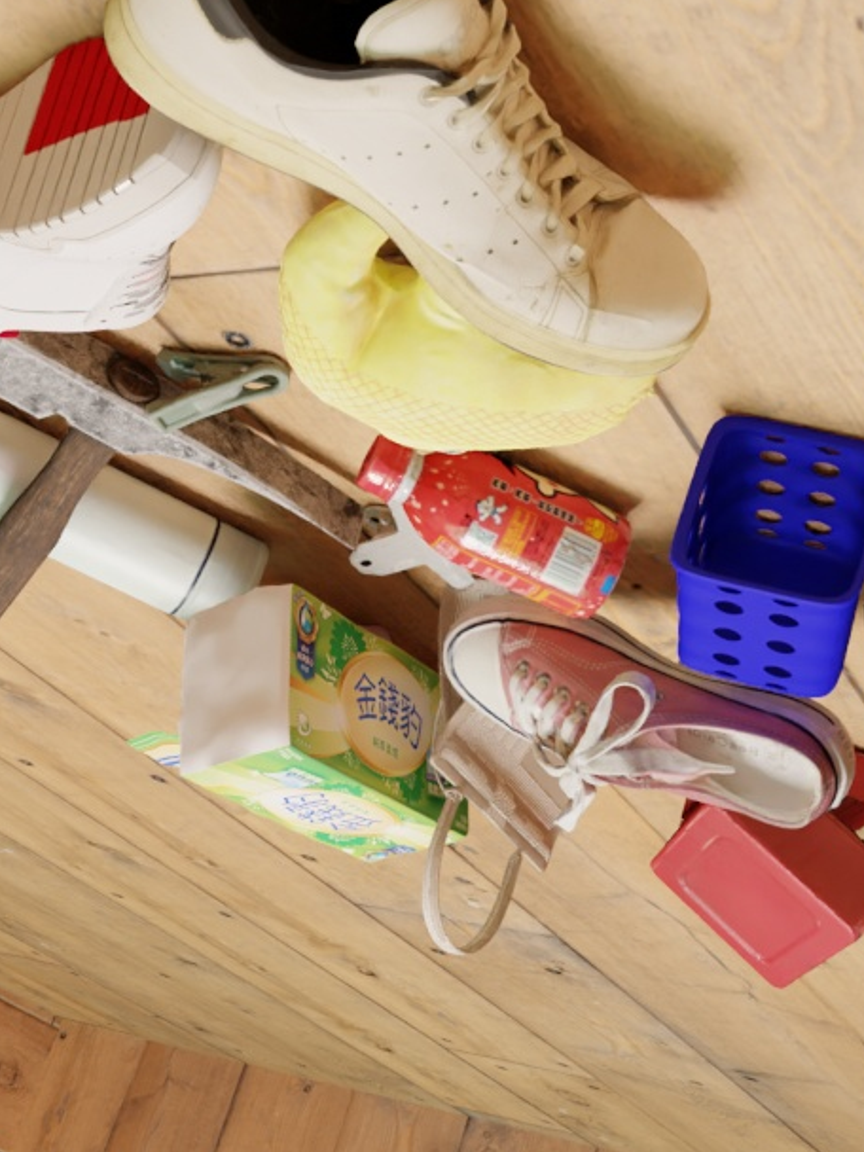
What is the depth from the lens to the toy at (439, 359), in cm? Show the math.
Opposite edges: (288, 241), (614, 426)
Actual span across the view ≈ 16.1 cm
Span in pixels = sqrt((614 - 288)^2 + (426 - 241)^2) = 375 px
Focal length ≈ 1740 px
Depth = focal length * actual span / span in pixels = 1740 * 16.1 / 375 = 74.7 cm
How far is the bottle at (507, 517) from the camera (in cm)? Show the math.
Opposite edges: (355, 480), (630, 538)
Actual span across the view ≈ 14.3 cm
Span in pixels = sqrt((630 - 355)^2 + (538 - 480)^2) = 281 px
Depth = focal length * actual span / span in pixels = 1740 * 14.3 / 281 = 88.5 cm
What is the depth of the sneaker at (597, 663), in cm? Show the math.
Opposite edges: (441, 644), (841, 800)
Actual span across the view ≈ 22.0 cm
Span in pixels = sqrt((841 - 441)^2 + (800 - 644)^2) = 429 px
Depth = focal length * actual span / span in pixels = 1740 * 22.0 / 429 = 89.2 cm
